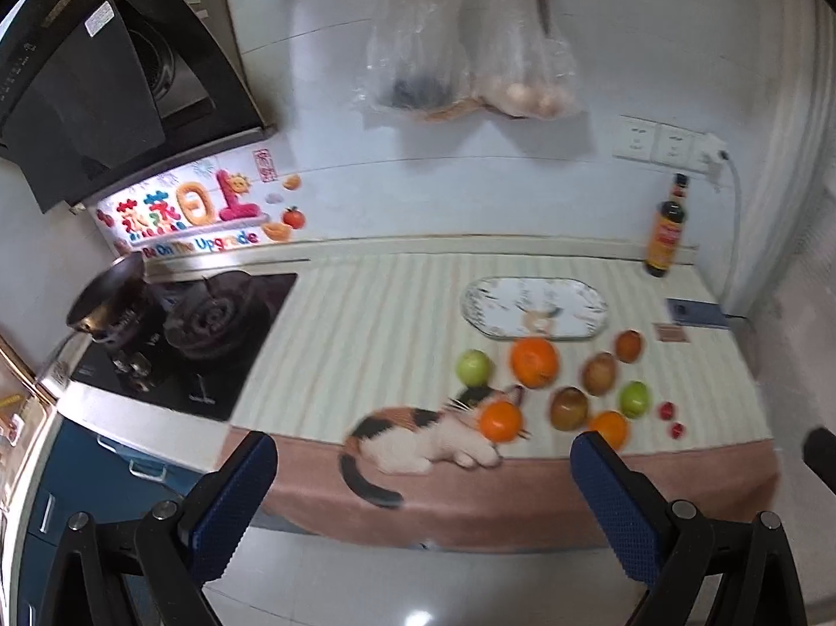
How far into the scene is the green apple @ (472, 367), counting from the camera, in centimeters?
Its depth is about 53.5 centimeters.
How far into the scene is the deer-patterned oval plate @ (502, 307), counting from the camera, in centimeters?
Its depth is about 66.7 centimeters.
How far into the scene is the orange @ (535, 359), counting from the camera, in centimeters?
Its depth is about 51.3 centimeters.
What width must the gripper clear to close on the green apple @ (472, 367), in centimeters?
Somewhere near 5.5 centimeters.
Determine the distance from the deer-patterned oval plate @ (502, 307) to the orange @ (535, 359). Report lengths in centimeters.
That's roughly 17.7 centimeters.
